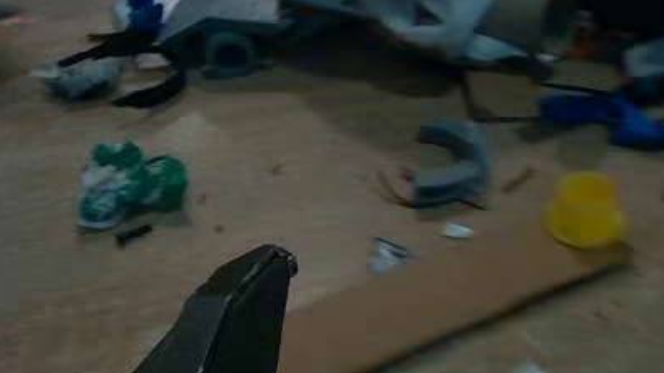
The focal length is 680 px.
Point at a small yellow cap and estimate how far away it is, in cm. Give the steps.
Pixel: (586, 209)
Edges: (546, 210), (623, 210)
Size in the image = 623 - 546 = 77 px
Physical size ≈ 3.2 cm
Depth = focal length × physical size / size in the image = 680 × 3.2 / 77 = 28.3 cm
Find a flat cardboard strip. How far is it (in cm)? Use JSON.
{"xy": [437, 305], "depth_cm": 24.3}
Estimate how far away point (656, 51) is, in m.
0.412
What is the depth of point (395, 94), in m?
0.414
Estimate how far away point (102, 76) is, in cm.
41.3
